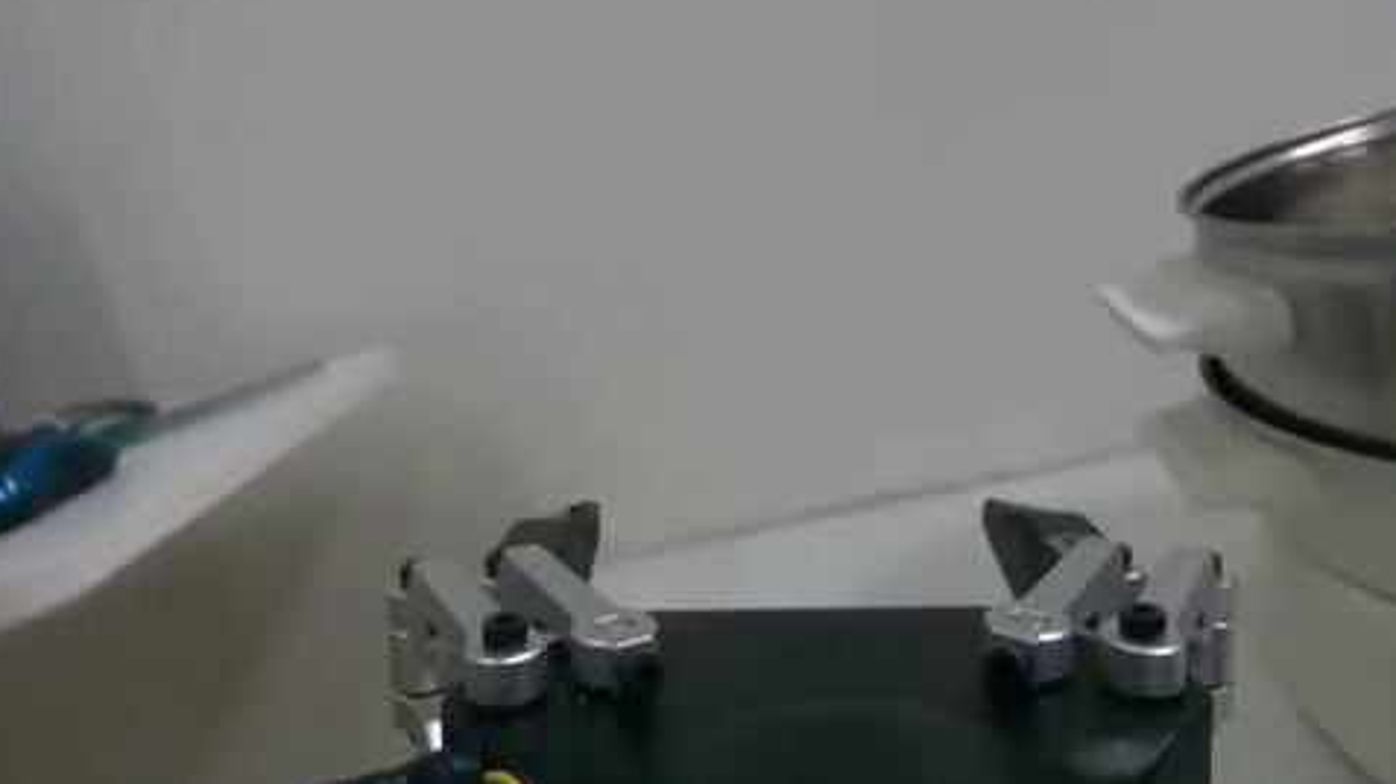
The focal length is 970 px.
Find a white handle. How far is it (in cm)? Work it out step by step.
Location: (1198, 311)
Endpoints: (1110, 307), (1289, 307)
Span in pixels = 1289 - 1110 = 179 px
Actual span: about 6.3 cm
Depth = focal length * actual span / span in pixels = 970 * 6.3 / 179 = 34.1 cm
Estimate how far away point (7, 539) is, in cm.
37.8
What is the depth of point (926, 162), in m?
0.663
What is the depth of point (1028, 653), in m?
0.152
